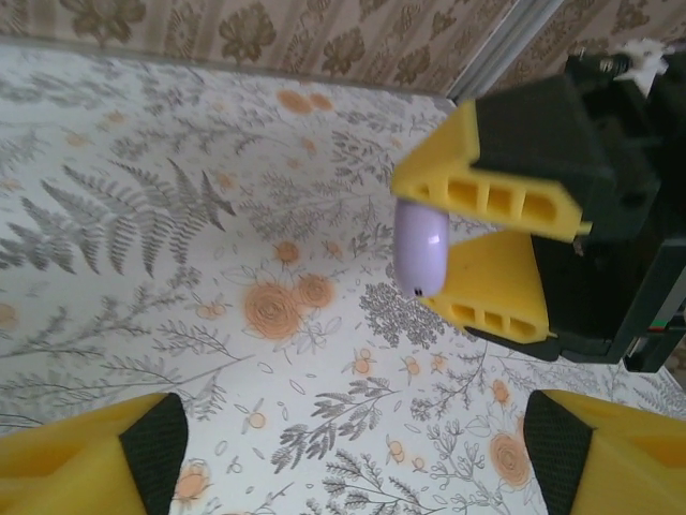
Q: Estimate, in the real 3D scene, the distance from the charging case near (x=420, y=250) to the floral-print bench near (x=162, y=215). (in centimetres) Just the number.
A: 22.2
Q: Tell which is farther away: the point at (x=243, y=161) or the floral-print bench near (x=162, y=215).
A: point at (x=243, y=161)
Q: Tell me how far into the scene the charging case near (x=420, y=250) sits, measured from the camera. (in centimetres) Just the number.
A: 14.9
Q: Answer this for the image: the point at (x=314, y=148) closer to the camera than the point at (x=665, y=289)?
A: no
Q: Range to the point at (x=363, y=449)? (in centimetres) Just the number.
A: 27.3
Q: which one closer to camera, the point at (x=624, y=206) or the point at (x=398, y=53)?
A: point at (x=624, y=206)
Q: If I'm looking through this camera, how far away is the point at (x=110, y=49)? (in centimetres) Just the number.
A: 39.0
Q: For the log: distance between the point at (x=243, y=161) and the point at (x=624, y=206)? (in centimetres) Just the number.
A: 31.7
